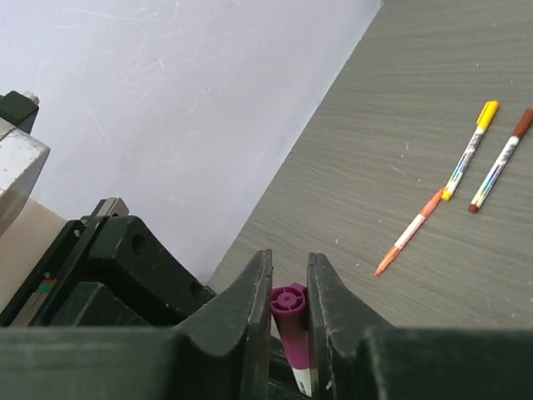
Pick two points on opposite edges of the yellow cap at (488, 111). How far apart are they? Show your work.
True size ≈ 3.9 cm
Edges: (480, 128), (494, 100)
Size in the image = √((494 - 480)² + (128 - 100)²) = 31 px
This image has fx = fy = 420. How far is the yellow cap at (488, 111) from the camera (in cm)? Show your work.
Depth = focal length · true size / size in the image = 420 · 3.9 / 31 = 52.8 cm
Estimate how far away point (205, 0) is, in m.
0.669
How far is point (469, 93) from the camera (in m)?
0.556
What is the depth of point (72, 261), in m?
0.144
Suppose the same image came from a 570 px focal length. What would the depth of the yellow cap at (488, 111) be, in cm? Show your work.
Depth = focal length · true size / size in the image = 570 · 3.9 / 31 = 71.7 cm
